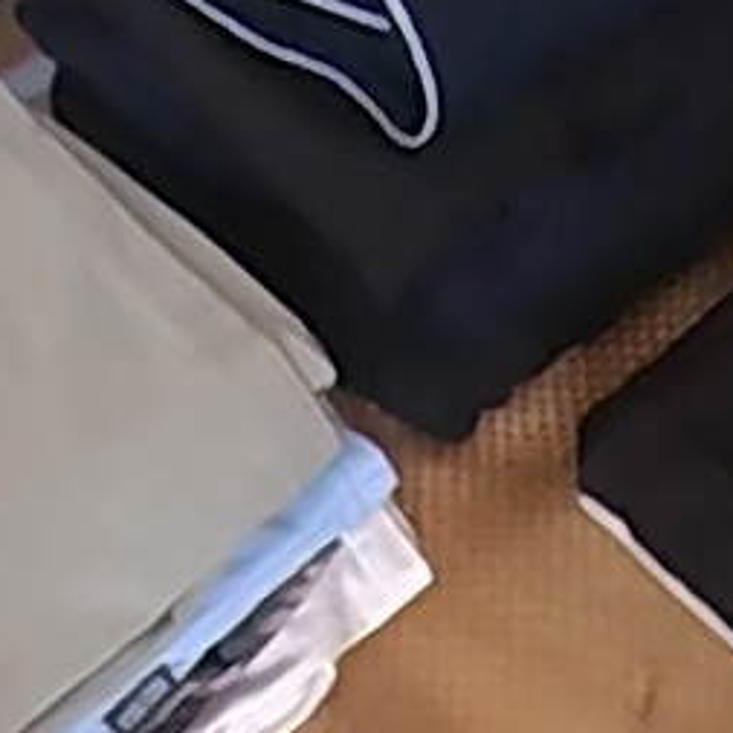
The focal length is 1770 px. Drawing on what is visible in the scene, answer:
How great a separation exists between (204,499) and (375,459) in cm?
6.5

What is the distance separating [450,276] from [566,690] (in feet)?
0.460

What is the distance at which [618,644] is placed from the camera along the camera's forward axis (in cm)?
59.2

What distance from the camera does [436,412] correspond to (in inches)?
25.00

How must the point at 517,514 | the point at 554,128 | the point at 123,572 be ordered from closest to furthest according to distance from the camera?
the point at 123,572, the point at 554,128, the point at 517,514

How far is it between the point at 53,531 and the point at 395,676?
12.9 centimetres

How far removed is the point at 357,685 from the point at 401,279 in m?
0.134

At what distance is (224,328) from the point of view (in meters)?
0.539

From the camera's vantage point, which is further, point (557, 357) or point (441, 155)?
point (557, 357)

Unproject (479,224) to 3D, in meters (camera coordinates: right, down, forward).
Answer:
(0.036, -0.046, 0.577)

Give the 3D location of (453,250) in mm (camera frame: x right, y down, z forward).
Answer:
(28, -38, 583)

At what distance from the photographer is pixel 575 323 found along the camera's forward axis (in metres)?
0.651

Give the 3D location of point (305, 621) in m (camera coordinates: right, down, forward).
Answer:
(-0.020, 0.082, 0.574)

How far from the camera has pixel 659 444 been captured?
1.820 feet

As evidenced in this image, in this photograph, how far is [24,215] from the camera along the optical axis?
0.598 metres

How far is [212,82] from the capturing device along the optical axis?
0.642 meters

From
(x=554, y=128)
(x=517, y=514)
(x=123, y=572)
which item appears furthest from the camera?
(x=517, y=514)

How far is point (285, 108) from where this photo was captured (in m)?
0.622

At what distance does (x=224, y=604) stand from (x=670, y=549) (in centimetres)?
13.6

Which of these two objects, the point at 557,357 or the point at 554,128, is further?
the point at 557,357

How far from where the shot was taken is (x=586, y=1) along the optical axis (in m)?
0.557

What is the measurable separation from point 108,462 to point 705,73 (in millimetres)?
247
